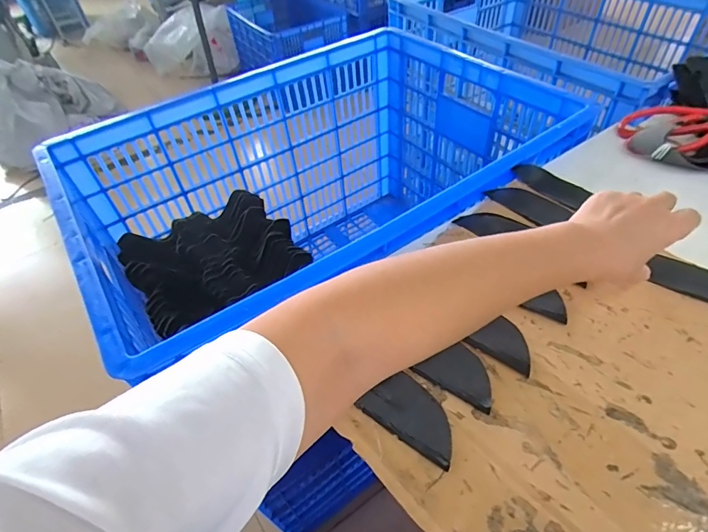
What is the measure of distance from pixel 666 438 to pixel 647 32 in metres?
1.049

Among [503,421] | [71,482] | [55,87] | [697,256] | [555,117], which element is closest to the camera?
[71,482]

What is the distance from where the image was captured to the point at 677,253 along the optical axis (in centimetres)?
41.5

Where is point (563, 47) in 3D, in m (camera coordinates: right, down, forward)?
(0.585, -0.611, 1.148)

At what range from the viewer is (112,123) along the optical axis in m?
0.634

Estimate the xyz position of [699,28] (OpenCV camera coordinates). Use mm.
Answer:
(737, -507, 875)

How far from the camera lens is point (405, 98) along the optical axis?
0.877m

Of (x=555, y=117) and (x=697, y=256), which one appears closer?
(x=697, y=256)

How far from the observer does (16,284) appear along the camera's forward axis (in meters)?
1.597

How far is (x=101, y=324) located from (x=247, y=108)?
50.6cm

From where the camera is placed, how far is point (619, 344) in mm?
341

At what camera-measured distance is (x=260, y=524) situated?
91.4 centimetres

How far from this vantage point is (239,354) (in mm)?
186

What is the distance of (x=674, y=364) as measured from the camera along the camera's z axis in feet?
1.071

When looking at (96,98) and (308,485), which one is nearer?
(308,485)

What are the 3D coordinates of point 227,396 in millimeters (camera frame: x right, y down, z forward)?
(-53, 54, 172)

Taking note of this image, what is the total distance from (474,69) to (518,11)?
694 mm

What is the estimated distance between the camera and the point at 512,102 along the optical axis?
66.7 cm

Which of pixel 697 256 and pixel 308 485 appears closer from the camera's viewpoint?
pixel 697 256

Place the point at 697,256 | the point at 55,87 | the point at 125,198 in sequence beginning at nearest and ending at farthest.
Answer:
the point at 697,256 → the point at 125,198 → the point at 55,87

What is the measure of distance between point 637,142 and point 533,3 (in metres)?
0.863

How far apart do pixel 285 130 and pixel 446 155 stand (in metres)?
0.337

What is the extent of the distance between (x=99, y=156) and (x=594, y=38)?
3.865 ft
